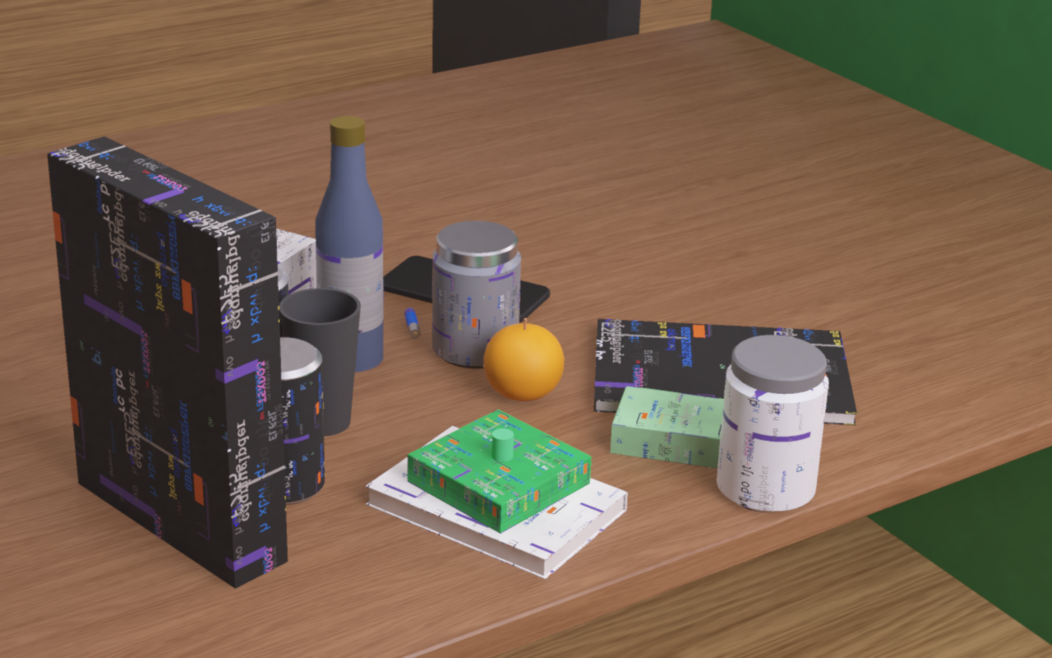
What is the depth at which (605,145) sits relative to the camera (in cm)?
221.2

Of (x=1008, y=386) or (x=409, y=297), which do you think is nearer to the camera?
(x=1008, y=386)

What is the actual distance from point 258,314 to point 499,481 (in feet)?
0.835

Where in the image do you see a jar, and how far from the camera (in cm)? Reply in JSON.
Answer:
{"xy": [473, 289], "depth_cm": 167.7}

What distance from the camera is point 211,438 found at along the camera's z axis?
4.463 ft

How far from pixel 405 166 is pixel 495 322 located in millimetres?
489

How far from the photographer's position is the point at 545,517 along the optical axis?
1.472m

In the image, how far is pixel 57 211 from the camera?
1411 millimetres

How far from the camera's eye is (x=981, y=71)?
88.23 inches

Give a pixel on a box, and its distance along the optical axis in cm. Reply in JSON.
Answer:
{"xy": [494, 483], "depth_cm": 146.4}

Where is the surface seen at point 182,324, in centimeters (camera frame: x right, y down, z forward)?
(-24.5, -0.3, 133.9)

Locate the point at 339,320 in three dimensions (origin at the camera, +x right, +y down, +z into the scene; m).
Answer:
(-0.154, -0.007, 1.553)

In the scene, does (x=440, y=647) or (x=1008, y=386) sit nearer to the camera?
(x=440, y=647)

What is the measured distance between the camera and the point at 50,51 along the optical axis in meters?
4.215

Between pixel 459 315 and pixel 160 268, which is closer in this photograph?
pixel 160 268

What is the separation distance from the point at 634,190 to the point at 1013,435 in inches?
23.61

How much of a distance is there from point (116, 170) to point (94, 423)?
22.1 cm

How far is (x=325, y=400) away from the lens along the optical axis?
1.587 meters

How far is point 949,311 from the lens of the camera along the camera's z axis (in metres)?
1.854
